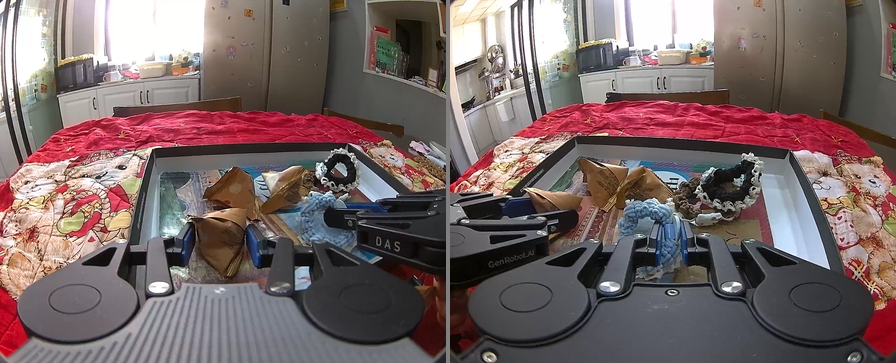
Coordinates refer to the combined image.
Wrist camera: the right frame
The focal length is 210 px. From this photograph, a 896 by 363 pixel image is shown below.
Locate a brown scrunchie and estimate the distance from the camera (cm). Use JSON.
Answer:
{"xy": [686, 197], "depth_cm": 20.3}

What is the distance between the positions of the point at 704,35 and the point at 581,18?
1402 millimetres

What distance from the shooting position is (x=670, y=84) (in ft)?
5.445

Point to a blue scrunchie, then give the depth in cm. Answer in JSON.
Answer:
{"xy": [645, 213], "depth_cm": 14.6}

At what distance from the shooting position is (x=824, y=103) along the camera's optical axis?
1039 millimetres

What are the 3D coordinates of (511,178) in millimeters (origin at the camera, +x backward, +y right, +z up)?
(-287, -285, -5)

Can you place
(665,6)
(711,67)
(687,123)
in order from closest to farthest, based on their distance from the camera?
(687,123)
(711,67)
(665,6)

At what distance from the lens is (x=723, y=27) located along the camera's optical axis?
1.005m

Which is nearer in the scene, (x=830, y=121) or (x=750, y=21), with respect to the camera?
(x=830, y=121)

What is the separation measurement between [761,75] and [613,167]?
124.5 centimetres

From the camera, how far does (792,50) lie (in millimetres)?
949

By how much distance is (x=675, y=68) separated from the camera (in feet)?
5.169

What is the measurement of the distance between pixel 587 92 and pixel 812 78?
79.09 inches

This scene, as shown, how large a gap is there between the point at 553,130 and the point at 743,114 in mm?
458

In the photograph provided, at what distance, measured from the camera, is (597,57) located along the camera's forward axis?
1693mm

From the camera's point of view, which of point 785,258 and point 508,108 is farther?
point 508,108

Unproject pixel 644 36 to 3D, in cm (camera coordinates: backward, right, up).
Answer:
(-188.6, -29.6, 151.7)

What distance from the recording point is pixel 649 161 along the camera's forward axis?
0.931 feet

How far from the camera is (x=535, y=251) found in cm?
10.6
